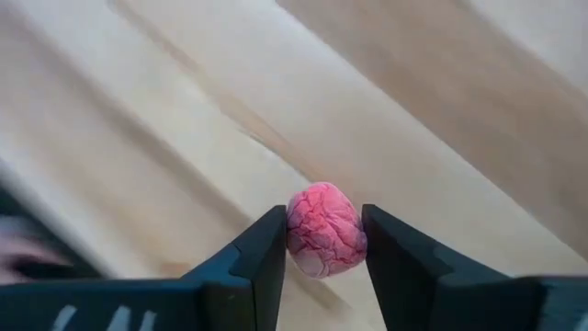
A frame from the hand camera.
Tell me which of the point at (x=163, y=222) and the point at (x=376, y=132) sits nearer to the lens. The point at (x=376, y=132).
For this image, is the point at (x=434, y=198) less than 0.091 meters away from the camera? No.
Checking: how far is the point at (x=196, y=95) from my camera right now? 0.141 meters.
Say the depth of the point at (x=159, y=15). 0.137 meters.
